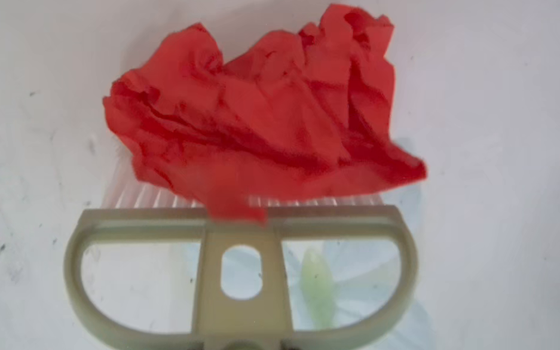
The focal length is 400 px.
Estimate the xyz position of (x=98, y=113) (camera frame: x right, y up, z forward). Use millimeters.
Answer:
(-80, 25, 168)

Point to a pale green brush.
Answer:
[239, 261]

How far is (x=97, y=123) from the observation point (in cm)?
16.8

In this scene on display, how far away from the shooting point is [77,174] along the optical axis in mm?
167

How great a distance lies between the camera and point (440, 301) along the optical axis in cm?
17.6

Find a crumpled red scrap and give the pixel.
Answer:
(265,118)

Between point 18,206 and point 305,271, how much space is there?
0.415 feet

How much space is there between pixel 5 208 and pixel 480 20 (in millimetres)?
219

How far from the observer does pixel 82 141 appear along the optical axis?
0.17 metres

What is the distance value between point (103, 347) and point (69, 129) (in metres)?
0.09

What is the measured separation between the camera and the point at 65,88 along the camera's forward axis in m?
0.17

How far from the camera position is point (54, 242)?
0.17 metres

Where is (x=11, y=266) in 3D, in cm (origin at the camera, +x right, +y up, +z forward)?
(-11.6, -3.6, 16.6)

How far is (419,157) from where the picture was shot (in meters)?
0.17

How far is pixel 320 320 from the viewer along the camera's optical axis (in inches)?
6.81

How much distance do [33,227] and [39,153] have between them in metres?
0.03
